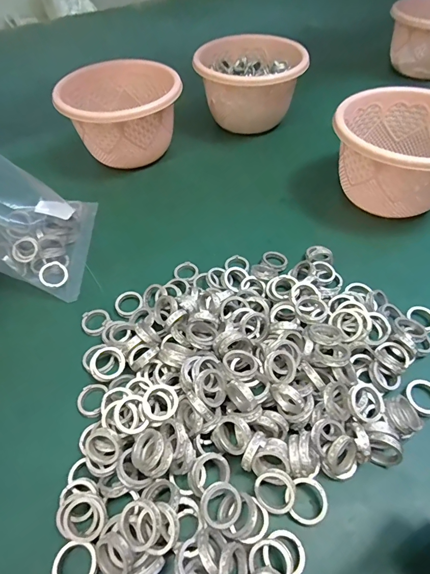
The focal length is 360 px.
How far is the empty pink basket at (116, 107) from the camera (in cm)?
46.1
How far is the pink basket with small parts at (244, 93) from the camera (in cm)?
50.6
